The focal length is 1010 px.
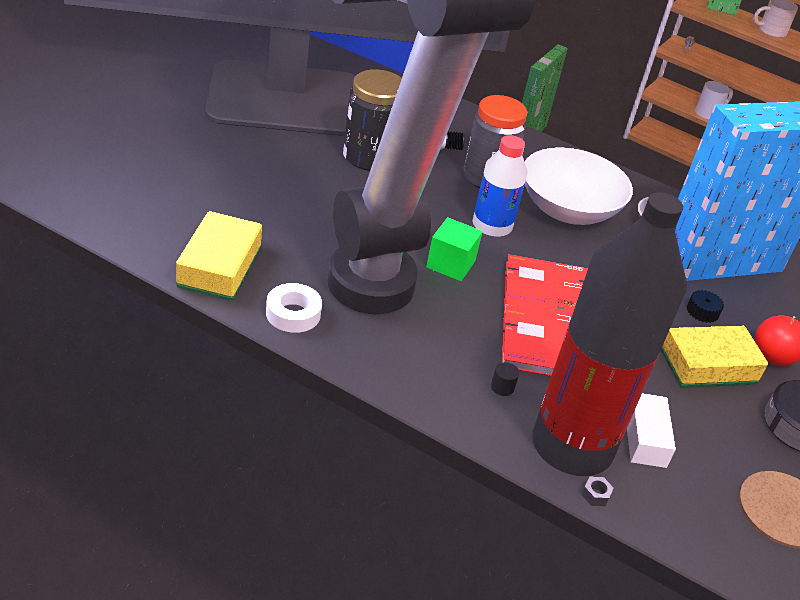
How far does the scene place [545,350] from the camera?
44.92 inches

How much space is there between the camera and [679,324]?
122.9cm

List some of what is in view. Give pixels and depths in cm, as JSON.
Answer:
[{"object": "bottle", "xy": [612, 342], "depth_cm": 90.7}, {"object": "gear", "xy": [705, 306], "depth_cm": 123.2}]

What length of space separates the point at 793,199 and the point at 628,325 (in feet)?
1.57

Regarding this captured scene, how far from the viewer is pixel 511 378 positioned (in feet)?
3.55

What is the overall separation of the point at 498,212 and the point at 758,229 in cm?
32.5

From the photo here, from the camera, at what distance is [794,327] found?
116.7 centimetres

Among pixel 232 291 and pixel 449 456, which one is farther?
pixel 232 291

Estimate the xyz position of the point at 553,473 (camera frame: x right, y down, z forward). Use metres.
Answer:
(0.155, 0.175, 1.024)

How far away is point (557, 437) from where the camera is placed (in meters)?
1.01

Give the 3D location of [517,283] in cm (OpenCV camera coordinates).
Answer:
(14.2, -2.0, 122.4)

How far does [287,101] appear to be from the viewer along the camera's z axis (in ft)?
4.82

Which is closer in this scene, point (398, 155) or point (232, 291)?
point (398, 155)

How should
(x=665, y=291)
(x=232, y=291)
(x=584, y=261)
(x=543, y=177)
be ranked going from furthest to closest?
(x=543, y=177) > (x=584, y=261) > (x=232, y=291) > (x=665, y=291)

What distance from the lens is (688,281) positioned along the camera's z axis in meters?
1.30

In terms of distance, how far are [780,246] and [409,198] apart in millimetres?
538

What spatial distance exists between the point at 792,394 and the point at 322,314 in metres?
0.53

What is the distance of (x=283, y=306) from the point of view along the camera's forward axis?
3.785 ft
